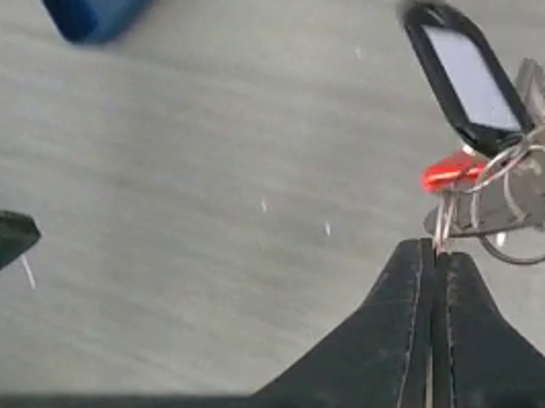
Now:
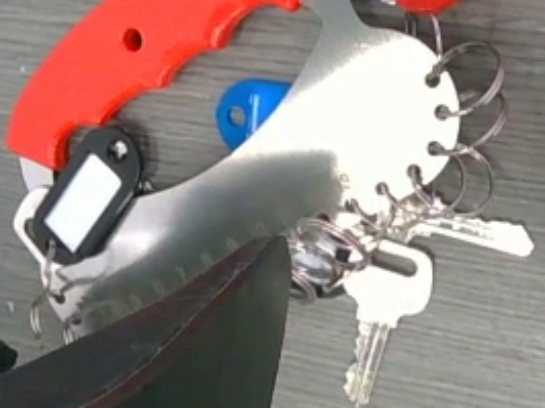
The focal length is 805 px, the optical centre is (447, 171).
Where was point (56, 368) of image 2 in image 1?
on the gripper
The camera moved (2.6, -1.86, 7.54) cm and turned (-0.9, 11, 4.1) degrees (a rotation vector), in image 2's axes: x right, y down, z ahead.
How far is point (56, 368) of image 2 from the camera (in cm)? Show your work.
Same point in image 1: it moves with the camera, so can't triangulate
Depth ≈ 8.8 cm
